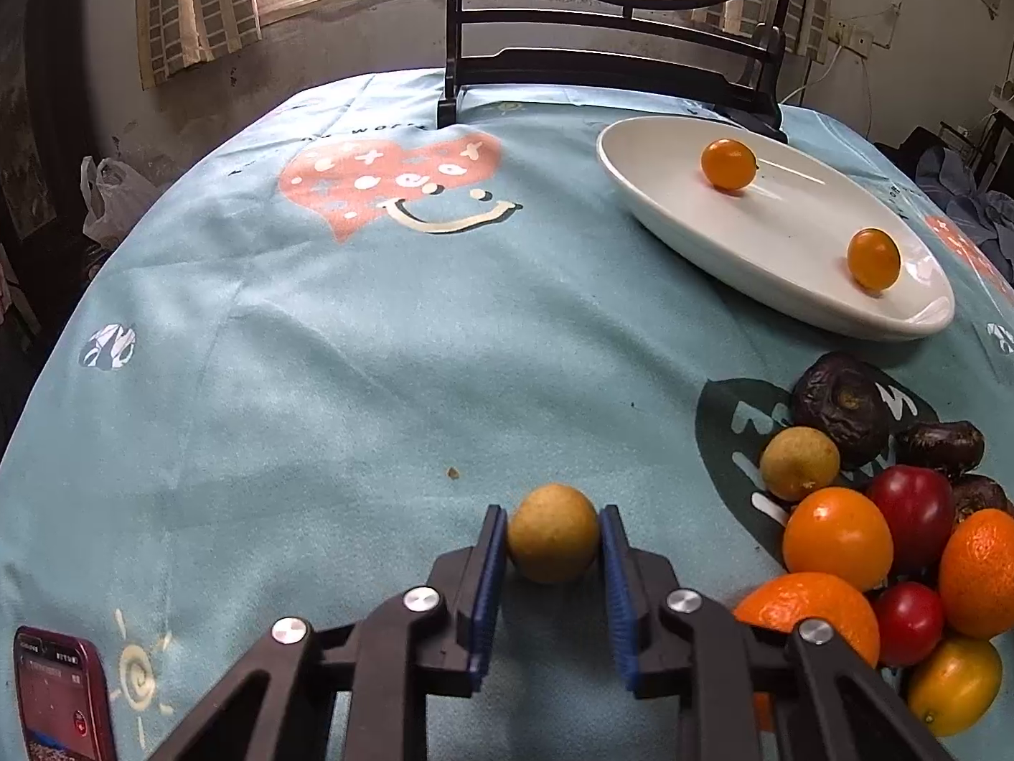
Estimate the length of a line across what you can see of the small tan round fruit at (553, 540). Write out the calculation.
Physical size ≈ 2.7 cm
Opposite edges: (553, 482), (553, 584)
Size in the image = 584 - 482 = 102 px
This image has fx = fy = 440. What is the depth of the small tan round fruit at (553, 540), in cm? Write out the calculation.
Distance = focal length × physical size / size in the image = 440 × 2.7 / 102 = 11.6 cm
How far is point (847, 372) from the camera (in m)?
0.15
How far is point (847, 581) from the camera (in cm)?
10.0
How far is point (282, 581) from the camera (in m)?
0.11
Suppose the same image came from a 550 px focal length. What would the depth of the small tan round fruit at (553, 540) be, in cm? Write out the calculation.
Distance = focal length × physical size / size in the image = 550 × 2.7 / 102 = 14.6 cm
